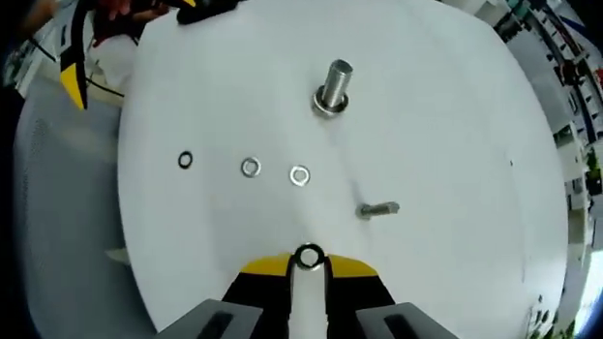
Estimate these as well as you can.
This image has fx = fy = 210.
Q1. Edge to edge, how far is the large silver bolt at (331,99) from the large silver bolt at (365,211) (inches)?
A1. 3.6

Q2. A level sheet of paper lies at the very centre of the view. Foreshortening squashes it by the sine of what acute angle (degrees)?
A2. 75

